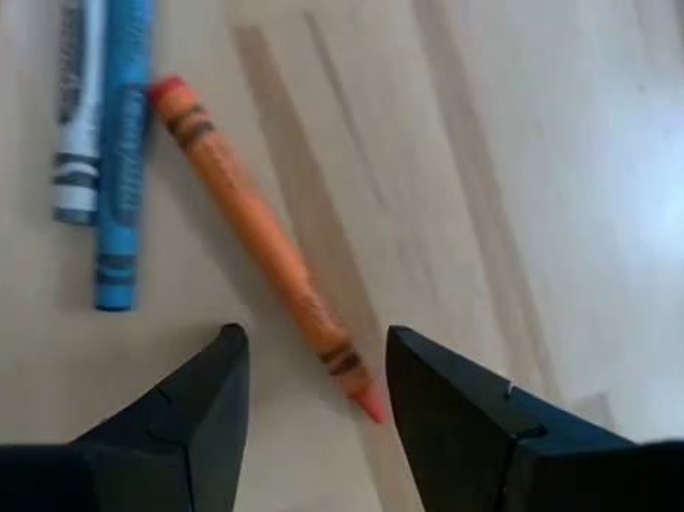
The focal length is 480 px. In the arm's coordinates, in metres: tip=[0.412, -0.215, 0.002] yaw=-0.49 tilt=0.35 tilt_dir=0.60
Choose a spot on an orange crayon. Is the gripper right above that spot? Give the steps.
Orange crayon: at (175, 103)
Spot straight below the gripper: (325, 343)
Error right in the image ≈ -0.034 m
Error up in the image ≈ 0.052 m
Image right, in the arm's axes = (cos(yaw), sin(yaw)) = (cos(-0.49), sin(-0.49)) = (0.882, -0.471)
Image up, in the arm's axes = (-sin(yaw), cos(yaw)) = (0.471, 0.882)
Move = error right × image right + error up × image up = -0.034 × (0.882, -0.471) + 0.052 × (0.471, 0.882) = (-0.005, 0.062) m
New position = tip + move = (0.412, -0.215) + (-0.005, 0.062) = (0.407, -0.153) m
Distance to move = √((-0.005)² + 0.062²) = 0.062 m
Lined up (within 0.02 m)? 0.062 ≥ 0.02, so no
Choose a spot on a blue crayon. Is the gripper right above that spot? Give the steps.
Blue crayon: at (122, 30)
Spot straight below the gripper: (325, 343)
Error right in the image ≈ -0.044 m
Error up in the image ≈ 0.065 m
Image right, in the arm's axes = (cos(yaw), sin(yaw)) = (cos(-0.49), sin(-0.49)) = (0.882, -0.471)
Image up, in the arm's axes = (-sin(yaw), cos(yaw)) = (0.471, 0.882)
Move = error right × image right + error up × image up = -0.044 × (0.882, -0.471) + 0.065 × (0.471, 0.882) = (-0.008, 0.078) m
New position = tip + move = (0.412, -0.215) + (-0.008, 0.078) = (0.404, -0.137) m
Distance to move = √((-0.008)² + 0.078²) = 0.078 m
Lined up (within 0.02 m)? 0.078 ≥ 0.02, so no
